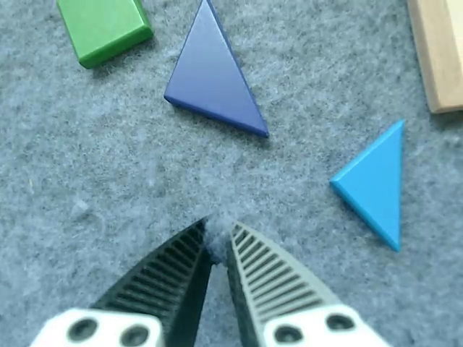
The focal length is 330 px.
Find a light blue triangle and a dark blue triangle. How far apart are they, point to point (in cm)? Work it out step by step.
Light blue triangle: at (375, 184), depth: about 11.7 cm
Dark blue triangle: at (213, 76), depth: about 13.1 cm
Gap across the image: about 7.3 cm
Depth gap = 13.1 - 11.7 = 1.4 cm
Distance = sqrt(gap across the image^2 + depth gap^2) = sqrt(7.3^2 + 1.4^2) = 7.4 cm
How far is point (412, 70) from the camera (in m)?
0.127
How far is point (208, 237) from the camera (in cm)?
12.0
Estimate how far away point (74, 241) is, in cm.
14.4
